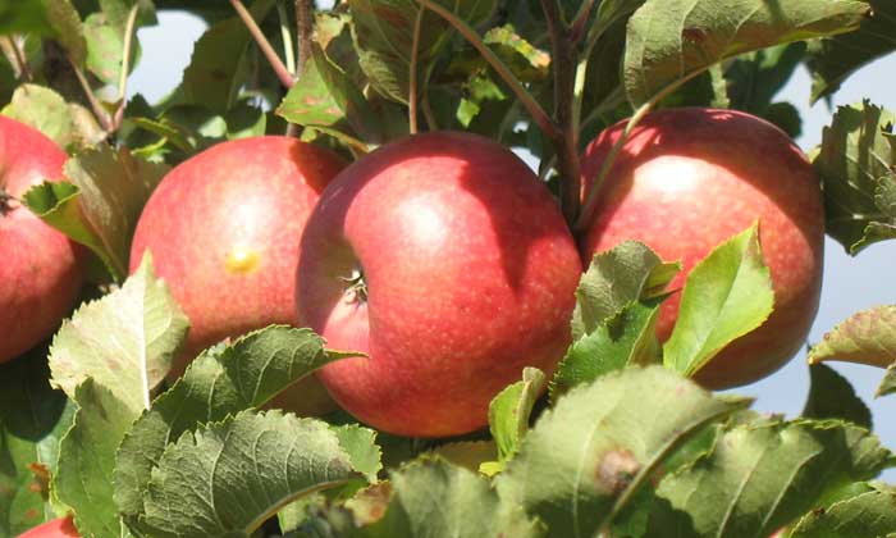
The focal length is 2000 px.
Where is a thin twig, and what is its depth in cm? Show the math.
Position in the image: (618, 147)
Opposite edges: (572, 229), (698, 69)
Span in pixels = √((698 − 572)² + (229 − 69)²) = 204 px
True span ≈ 5.4 cm
Distance = focal length × true span / span in pixels = 2000 × 5.4 / 204 = 52.9 cm
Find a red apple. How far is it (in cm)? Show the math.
Position in the image: (435, 281)
Opposite edges: (397, 432), (471, 135)
Span in pixels = √((471 − 397)² + (432 − 135)²) = 306 px
True span ≈ 7.8 cm
Distance = focal length × true span / span in pixels = 2000 × 7.8 / 306 = 51.0 cm
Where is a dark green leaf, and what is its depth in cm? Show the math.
Position in the image: (215, 399)
Opposite edges: (115, 473), (307, 329)
Span in pixels = √((307 − 115)² + (473 − 329)²) = 240 px
True span ≈ 5.7 cm
Distance = focal length × true span / span in pixels = 2000 × 5.7 / 240 = 47.5 cm
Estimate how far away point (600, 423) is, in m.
0.406
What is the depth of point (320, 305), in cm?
53.5
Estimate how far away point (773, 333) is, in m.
0.521
